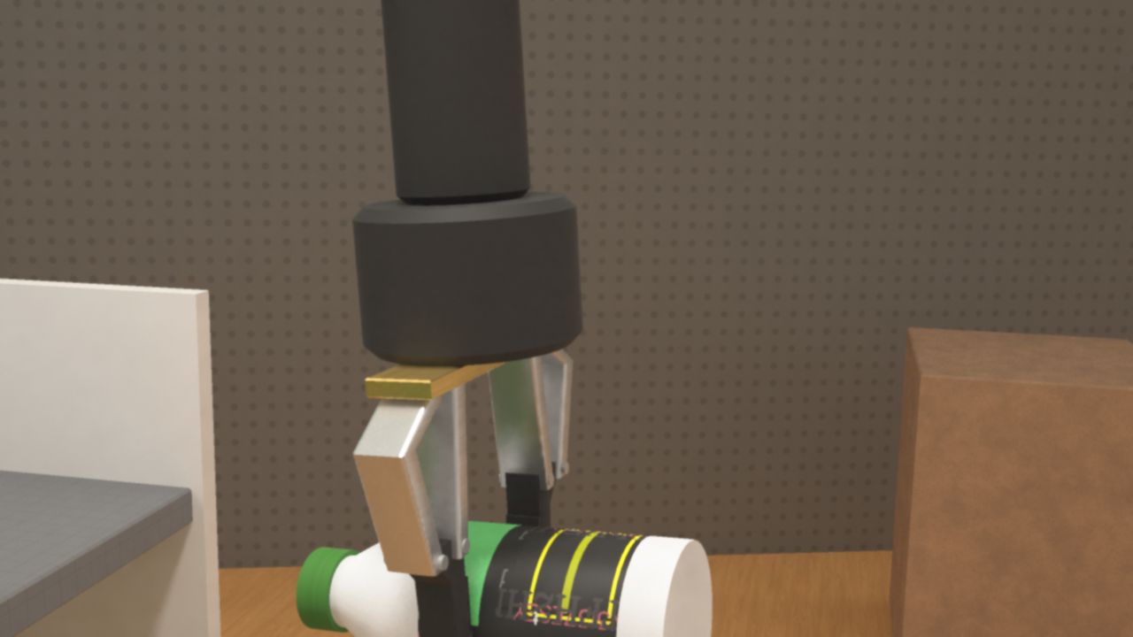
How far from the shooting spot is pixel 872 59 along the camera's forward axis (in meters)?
2.956

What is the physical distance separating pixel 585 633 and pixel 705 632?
0.186ft

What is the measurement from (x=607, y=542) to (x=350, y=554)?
0.106 meters

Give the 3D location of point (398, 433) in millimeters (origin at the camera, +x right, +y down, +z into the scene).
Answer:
(-49, 34, 360)

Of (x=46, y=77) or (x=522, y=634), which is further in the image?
(x=46, y=77)

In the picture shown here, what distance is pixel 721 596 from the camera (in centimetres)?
287.8

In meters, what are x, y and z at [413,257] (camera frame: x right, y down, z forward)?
(-0.047, -0.019, 0.375)

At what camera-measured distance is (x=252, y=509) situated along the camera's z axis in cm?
297.5

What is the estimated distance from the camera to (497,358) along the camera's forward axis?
38.1 cm

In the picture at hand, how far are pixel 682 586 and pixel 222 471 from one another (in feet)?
8.898

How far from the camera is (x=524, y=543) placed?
1.351 feet

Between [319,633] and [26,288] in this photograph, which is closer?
[26,288]

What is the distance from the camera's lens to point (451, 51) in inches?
14.82

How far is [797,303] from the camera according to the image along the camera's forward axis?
3043 millimetres

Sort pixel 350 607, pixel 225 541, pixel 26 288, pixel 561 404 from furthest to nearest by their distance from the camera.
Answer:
pixel 225 541 > pixel 26 288 > pixel 561 404 > pixel 350 607

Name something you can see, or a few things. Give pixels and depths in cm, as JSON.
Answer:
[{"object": "bottle", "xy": [525, 587], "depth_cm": 39.8}]

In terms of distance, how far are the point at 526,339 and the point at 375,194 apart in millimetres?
2548

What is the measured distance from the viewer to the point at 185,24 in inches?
108.57
